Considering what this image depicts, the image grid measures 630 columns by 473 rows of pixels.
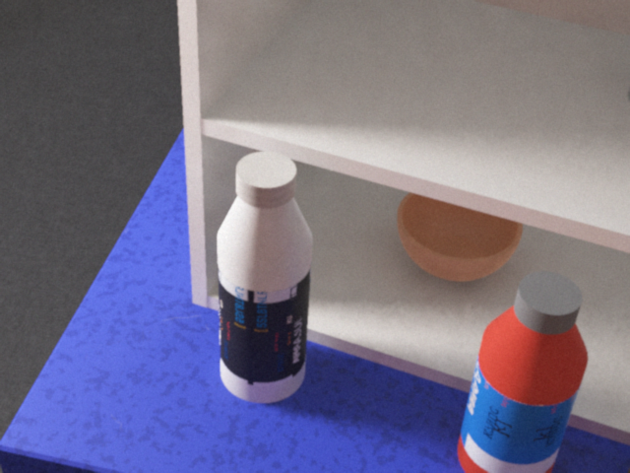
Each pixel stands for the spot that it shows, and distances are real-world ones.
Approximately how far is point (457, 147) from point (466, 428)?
0.150 meters

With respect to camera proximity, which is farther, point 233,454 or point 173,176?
point 173,176

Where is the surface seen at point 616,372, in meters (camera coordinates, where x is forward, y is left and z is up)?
(0.586, -0.180, -0.081)

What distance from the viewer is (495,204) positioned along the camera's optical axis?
493 millimetres

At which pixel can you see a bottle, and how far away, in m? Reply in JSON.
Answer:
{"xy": [264, 282], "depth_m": 0.507}

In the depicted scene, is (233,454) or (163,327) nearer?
(233,454)

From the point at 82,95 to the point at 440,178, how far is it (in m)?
1.802

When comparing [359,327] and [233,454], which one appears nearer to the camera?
[233,454]

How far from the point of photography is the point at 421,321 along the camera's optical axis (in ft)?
2.004

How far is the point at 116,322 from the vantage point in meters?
0.612

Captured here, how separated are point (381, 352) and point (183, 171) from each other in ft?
0.755

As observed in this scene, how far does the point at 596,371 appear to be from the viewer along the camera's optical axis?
0.586 metres

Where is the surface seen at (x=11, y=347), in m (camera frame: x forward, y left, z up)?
(1.610, 0.497, -0.181)

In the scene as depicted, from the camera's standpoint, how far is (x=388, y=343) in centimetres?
59.6

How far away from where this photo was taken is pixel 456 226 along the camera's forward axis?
67.0cm

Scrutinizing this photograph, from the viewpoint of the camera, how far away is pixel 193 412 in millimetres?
562

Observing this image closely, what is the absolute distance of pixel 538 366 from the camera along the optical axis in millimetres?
469

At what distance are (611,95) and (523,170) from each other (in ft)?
0.328
